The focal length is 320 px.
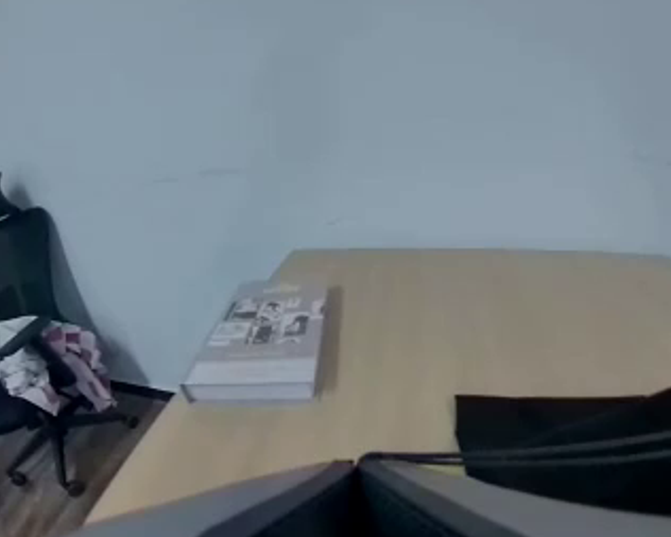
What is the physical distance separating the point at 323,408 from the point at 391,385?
86mm

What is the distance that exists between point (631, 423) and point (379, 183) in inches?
25.01

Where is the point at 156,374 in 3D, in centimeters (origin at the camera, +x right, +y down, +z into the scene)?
(-80.1, 45.4, 126.4)

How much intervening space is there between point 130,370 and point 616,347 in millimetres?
1712

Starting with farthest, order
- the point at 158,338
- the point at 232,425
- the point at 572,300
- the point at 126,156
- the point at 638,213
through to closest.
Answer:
the point at 158,338 > the point at 126,156 > the point at 638,213 > the point at 572,300 > the point at 232,425

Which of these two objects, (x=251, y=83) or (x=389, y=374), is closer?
(x=389, y=374)

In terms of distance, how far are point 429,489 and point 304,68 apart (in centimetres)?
77.0

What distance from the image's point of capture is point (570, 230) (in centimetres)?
64.1

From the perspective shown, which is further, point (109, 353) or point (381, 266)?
point (109, 353)

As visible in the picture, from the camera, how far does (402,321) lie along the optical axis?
0.479 metres

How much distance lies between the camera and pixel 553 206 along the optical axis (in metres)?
0.633

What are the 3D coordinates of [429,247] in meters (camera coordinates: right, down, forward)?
(0.225, -0.053, 0.744)

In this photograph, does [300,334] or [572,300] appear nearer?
[300,334]

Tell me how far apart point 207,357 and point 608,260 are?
83.1cm

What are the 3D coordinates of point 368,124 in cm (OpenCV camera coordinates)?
(6.9, -31.6, 67.1)

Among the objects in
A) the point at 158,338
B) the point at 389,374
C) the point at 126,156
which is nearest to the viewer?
the point at 389,374

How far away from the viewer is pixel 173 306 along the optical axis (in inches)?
41.29

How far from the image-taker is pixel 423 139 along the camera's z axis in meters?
0.655

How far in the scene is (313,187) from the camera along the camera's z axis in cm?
76.1

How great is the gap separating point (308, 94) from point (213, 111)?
9.73 inches

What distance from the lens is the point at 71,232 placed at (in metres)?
1.032

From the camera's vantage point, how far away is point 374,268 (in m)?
0.662

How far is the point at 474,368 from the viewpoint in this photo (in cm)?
36.5
